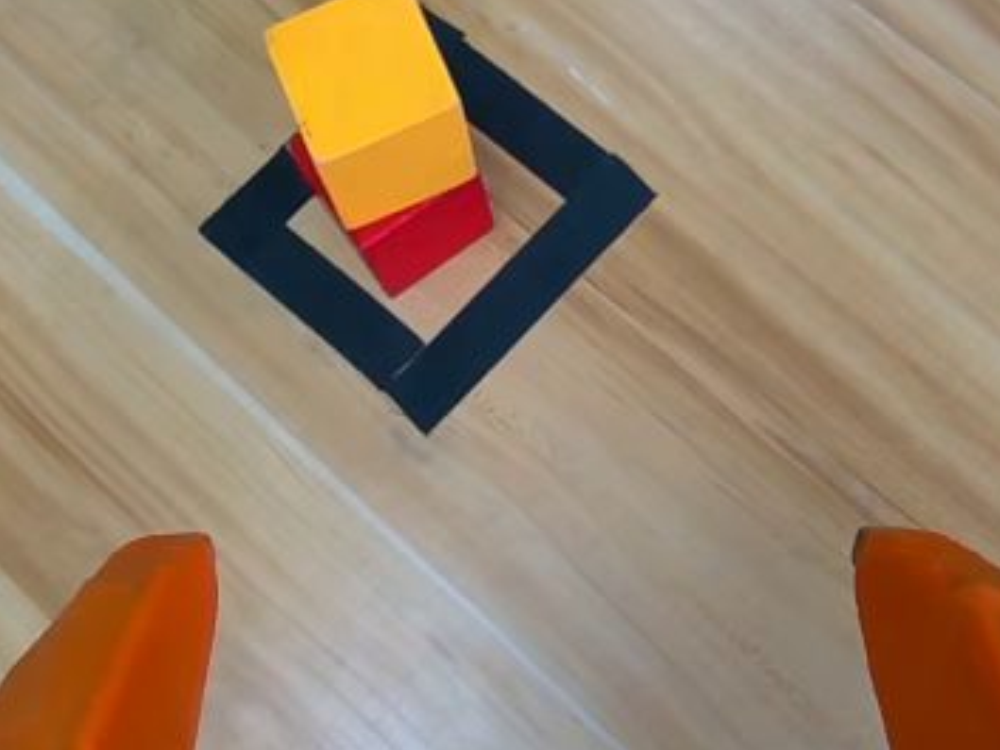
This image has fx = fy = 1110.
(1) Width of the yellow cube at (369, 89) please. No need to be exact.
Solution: approx. 4cm
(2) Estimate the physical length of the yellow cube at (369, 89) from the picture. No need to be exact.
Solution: approx. 5cm
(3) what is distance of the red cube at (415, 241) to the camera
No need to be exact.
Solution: approx. 32cm
